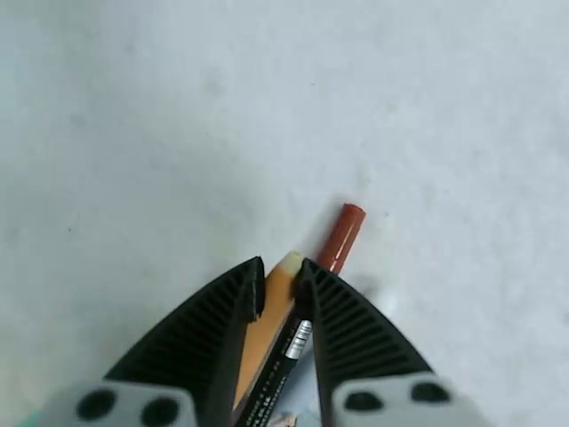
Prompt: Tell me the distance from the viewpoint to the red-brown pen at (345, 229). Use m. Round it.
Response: Approx. 0.17 m.

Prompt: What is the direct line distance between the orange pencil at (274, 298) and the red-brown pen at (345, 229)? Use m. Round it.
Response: Approx. 0.05 m.

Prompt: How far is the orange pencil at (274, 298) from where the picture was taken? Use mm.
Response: Approx. 135 mm.

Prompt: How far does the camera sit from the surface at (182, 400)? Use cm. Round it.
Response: Approx. 7 cm.

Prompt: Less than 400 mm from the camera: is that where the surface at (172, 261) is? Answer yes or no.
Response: Yes.

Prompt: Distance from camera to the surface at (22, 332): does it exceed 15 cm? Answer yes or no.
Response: Yes.

